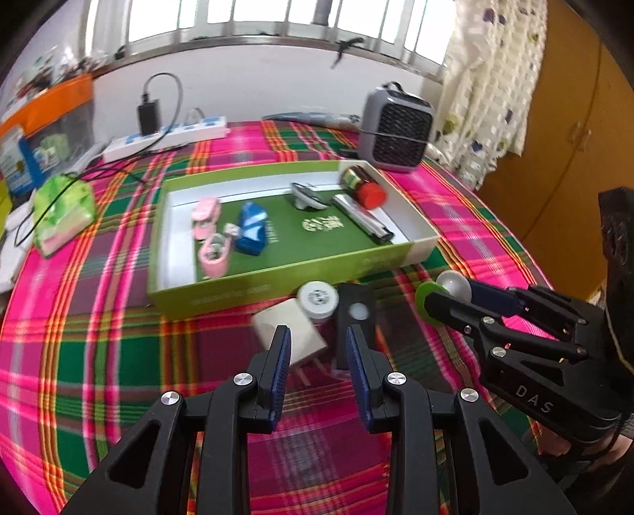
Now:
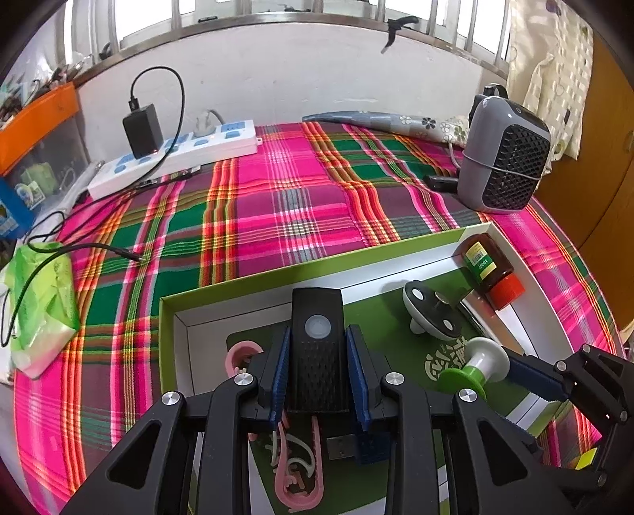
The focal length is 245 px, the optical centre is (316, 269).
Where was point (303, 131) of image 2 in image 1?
[260, 126]
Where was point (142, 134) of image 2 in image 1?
[149, 119]
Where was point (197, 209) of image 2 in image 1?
[184, 163]
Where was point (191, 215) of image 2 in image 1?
[180, 165]
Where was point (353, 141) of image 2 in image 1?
[293, 132]
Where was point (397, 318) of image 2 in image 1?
[290, 203]
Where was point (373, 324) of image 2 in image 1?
[275, 204]
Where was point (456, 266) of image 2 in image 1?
[339, 188]
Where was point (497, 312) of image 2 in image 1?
[370, 211]
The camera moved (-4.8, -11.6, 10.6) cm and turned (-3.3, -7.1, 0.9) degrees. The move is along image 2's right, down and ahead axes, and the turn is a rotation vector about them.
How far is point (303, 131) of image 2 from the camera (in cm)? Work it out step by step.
Same point in image 1: (260, 126)
Lens distortion: too large to triangulate
Estimated depth ~ 32.2 cm
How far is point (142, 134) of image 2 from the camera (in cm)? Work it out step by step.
Same point in image 1: (149, 119)
Lens distortion: too large to triangulate
Estimated depth ~ 21.4 cm
